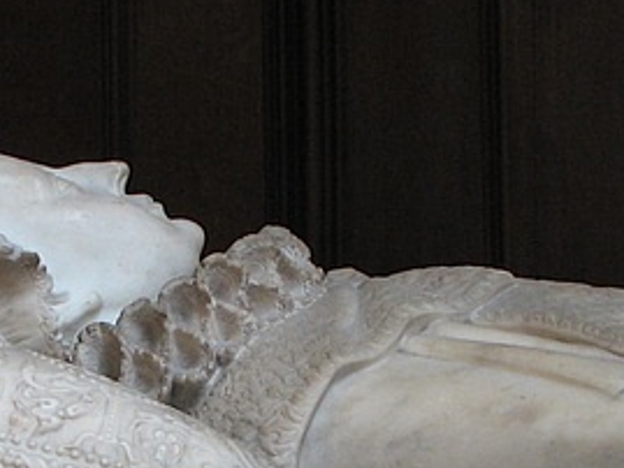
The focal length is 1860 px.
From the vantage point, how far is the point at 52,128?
3.43 meters

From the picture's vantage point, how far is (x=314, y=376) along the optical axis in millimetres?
1703

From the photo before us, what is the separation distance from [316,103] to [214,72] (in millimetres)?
204

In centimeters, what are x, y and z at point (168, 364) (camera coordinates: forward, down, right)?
(179, 13, -14)

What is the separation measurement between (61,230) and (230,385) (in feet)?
0.92

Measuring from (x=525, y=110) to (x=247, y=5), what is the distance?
549 mm

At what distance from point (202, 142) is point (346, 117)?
267 mm

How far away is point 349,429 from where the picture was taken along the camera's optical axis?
5.47 feet

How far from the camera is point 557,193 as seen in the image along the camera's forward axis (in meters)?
3.33

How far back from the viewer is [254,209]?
3.41 m

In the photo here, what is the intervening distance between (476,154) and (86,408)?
1.92m

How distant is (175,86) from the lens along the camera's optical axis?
344 centimetres

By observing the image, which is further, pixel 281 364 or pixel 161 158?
pixel 161 158

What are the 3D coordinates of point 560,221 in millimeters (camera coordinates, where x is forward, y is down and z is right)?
(3324, -22, 441)

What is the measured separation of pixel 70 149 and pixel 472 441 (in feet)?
6.34

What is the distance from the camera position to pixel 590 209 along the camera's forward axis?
3.31 m

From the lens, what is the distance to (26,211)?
74.4 inches

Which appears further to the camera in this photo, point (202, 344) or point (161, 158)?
point (161, 158)

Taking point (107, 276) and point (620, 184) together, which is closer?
point (107, 276)

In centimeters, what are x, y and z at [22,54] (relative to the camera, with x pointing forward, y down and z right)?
(346, -33, -53)

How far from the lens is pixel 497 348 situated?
172 cm
